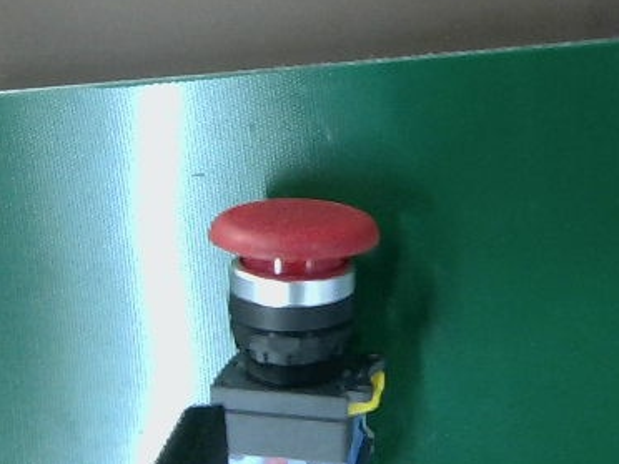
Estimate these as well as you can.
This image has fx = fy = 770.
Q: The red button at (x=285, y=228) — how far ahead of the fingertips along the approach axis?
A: around 24 mm
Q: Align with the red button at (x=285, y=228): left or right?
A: left
